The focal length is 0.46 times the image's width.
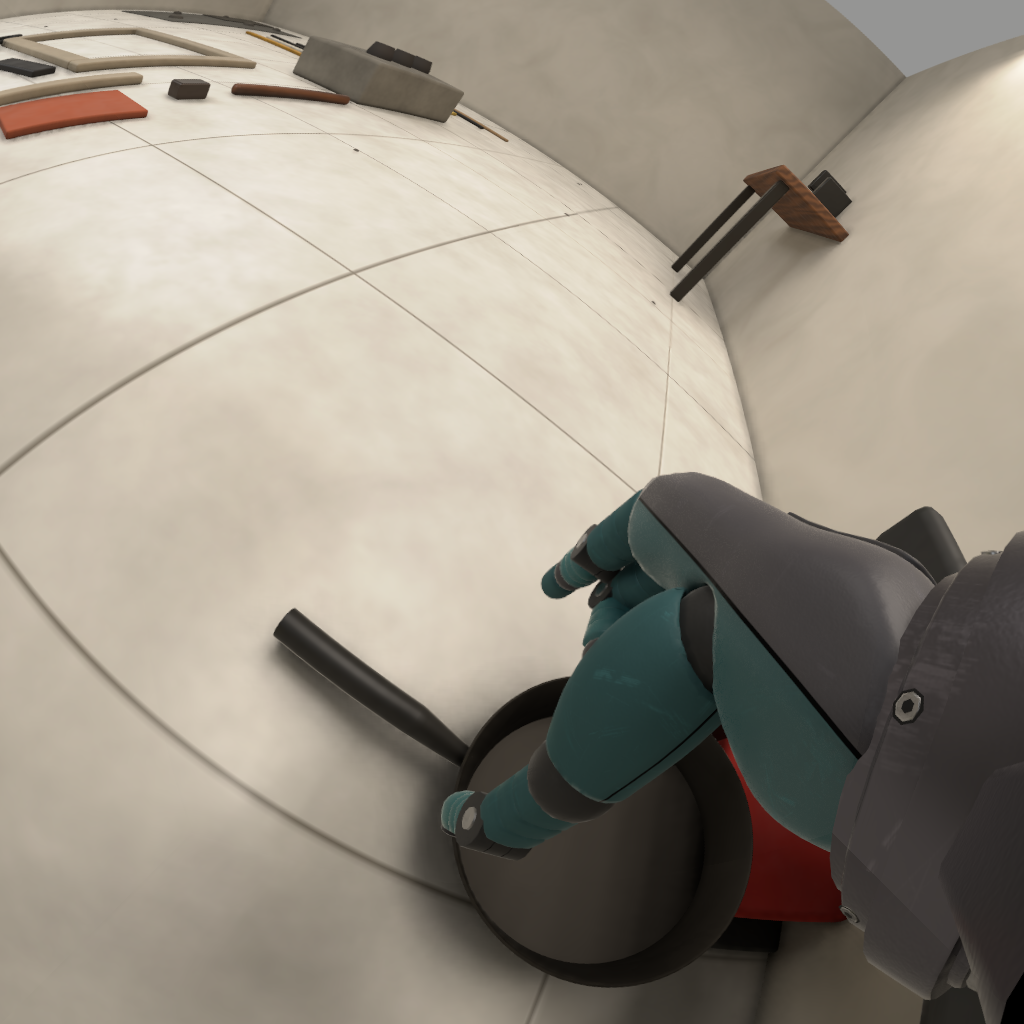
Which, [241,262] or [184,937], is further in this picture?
[241,262]

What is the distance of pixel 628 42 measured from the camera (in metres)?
2.00

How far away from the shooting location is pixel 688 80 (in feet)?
6.80

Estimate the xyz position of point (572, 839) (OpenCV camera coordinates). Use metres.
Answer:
(0.041, 0.219, 0.264)

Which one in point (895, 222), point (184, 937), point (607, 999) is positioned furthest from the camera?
point (895, 222)

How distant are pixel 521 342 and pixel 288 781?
2.010 ft

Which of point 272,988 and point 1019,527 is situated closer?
point 272,988

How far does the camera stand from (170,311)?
0.34 metres

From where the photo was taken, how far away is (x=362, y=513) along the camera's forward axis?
353 millimetres

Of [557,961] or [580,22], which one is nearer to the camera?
[557,961]

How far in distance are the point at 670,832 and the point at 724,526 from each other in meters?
0.32

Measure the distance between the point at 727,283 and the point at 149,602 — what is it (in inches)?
113.09

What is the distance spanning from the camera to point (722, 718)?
6.6 centimetres

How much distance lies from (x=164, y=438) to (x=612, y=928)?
460 mm

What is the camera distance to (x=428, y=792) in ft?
0.86

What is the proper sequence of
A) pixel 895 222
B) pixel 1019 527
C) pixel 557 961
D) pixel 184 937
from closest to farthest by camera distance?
1. pixel 184 937
2. pixel 557 961
3. pixel 1019 527
4. pixel 895 222

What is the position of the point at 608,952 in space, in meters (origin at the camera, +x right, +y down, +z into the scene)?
(0.061, 0.280, 0.205)

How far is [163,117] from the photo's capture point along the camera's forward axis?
0.52m

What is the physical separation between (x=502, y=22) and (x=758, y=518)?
13.231ft

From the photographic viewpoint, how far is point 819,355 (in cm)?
100.9

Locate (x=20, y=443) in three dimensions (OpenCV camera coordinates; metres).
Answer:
(-0.346, -0.048, 0.203)

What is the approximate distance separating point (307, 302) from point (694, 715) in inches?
20.75

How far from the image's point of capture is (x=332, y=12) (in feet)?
7.05
